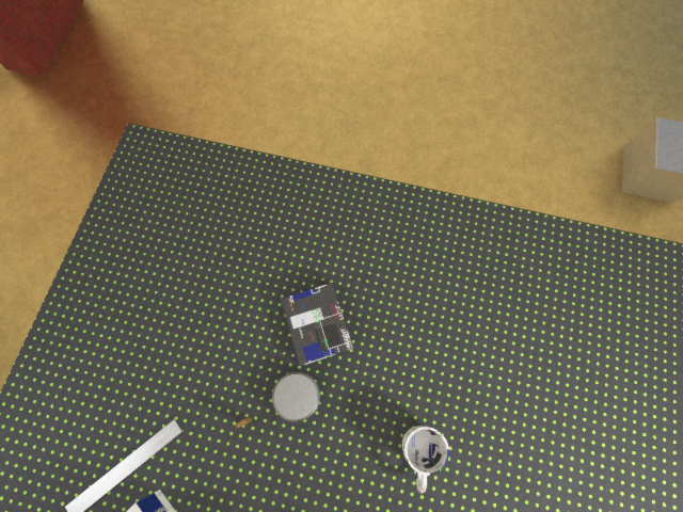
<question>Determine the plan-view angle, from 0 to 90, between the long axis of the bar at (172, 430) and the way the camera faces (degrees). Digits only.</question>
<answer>51</answer>
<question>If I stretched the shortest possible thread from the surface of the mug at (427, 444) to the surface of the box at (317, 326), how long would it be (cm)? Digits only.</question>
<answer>17</answer>
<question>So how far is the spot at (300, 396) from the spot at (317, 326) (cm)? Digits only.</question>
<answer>13</answer>
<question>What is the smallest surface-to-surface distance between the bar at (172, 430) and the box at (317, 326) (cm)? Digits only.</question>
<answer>24</answer>
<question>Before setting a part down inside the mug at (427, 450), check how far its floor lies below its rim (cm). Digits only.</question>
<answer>7</answer>
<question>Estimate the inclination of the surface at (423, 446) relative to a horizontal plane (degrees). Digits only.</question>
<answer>0</answer>
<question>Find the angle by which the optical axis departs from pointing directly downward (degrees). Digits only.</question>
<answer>18</answer>
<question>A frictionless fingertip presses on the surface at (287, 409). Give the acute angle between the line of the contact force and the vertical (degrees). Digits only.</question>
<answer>0</answer>
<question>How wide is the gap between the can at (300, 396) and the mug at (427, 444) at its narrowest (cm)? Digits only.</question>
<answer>16</answer>
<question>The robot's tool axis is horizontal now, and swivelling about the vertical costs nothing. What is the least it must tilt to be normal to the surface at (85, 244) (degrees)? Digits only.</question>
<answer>90</answer>
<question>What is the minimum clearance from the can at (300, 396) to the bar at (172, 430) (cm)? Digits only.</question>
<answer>17</answer>
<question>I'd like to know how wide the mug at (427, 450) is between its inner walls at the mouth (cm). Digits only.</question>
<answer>6</answer>
